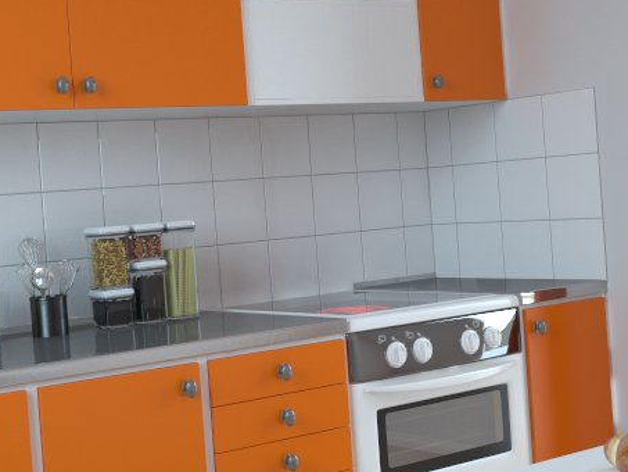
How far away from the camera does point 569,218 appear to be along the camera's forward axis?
3.71 meters

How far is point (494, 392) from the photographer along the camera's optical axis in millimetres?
3329

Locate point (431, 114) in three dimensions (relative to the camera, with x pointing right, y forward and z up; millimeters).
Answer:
(381, 4092, 398)

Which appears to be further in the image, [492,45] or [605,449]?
[492,45]

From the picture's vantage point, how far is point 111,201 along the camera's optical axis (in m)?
3.35

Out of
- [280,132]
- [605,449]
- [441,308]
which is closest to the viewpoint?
[605,449]

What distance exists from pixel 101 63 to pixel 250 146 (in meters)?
0.82

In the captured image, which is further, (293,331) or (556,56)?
(556,56)

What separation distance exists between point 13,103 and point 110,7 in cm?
36

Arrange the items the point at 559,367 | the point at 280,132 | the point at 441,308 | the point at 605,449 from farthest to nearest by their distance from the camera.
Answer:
the point at 280,132 → the point at 559,367 → the point at 441,308 → the point at 605,449

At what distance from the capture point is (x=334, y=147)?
12.7ft

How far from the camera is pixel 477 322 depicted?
3.28 m

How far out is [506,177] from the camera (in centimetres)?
388

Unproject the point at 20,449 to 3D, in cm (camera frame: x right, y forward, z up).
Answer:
(-59, 243, -43)

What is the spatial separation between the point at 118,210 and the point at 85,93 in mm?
540

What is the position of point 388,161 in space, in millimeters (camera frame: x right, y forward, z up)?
(238, 4021, 240)

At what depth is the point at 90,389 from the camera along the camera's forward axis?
2.54 m

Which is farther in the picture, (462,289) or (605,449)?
(462,289)

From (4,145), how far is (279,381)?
0.97m

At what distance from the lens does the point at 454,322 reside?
322 centimetres

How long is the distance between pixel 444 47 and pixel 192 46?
90cm

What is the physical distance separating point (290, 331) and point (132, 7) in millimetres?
879

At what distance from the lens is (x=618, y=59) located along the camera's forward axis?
11.6ft
